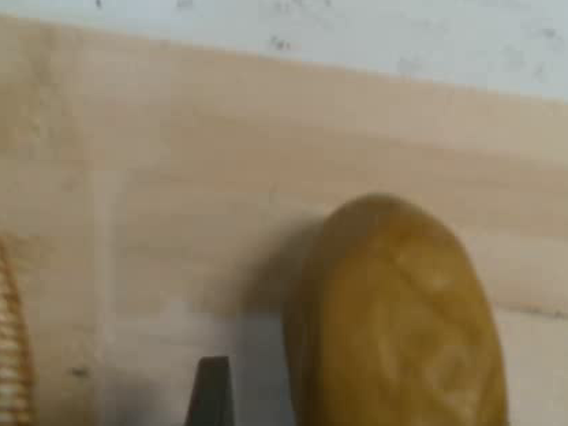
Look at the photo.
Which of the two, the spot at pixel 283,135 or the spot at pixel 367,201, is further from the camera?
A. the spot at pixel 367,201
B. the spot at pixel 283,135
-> B. the spot at pixel 283,135
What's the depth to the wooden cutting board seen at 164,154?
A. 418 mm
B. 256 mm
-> B. 256 mm
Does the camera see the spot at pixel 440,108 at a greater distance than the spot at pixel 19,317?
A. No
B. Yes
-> B. Yes
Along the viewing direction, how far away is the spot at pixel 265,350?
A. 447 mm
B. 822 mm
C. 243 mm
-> C. 243 mm
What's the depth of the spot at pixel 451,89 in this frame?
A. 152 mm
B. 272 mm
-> B. 272 mm
